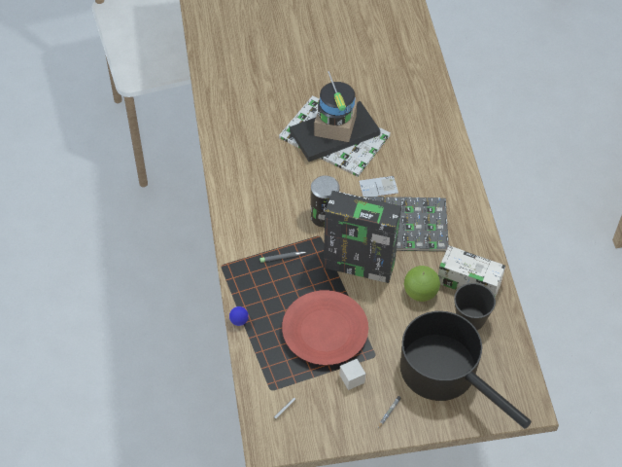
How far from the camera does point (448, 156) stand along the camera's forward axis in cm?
294.2

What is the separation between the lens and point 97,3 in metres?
3.705

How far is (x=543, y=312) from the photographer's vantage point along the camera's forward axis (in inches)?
141.86

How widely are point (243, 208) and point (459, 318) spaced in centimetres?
60.4

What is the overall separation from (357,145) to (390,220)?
0.438m

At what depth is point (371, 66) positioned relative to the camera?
3116mm

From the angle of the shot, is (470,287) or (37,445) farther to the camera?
(37,445)

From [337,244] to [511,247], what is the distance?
4.033 feet

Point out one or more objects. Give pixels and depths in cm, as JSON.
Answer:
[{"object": "plate", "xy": [325, 327], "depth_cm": 264.8}, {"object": "can", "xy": [330, 101], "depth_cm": 283.9}]

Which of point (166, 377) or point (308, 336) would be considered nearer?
point (308, 336)

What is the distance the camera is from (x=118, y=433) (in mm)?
3359

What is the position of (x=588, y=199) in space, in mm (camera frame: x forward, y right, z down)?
(3855, 897, -108)

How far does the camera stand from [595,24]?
4.319 m

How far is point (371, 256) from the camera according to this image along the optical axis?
8.706ft

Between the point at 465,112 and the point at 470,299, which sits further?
the point at 465,112

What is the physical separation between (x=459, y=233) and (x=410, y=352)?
351 mm

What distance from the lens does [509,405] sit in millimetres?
2414

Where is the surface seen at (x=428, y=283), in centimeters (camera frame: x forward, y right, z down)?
(264.0, 25.9, 11.1)
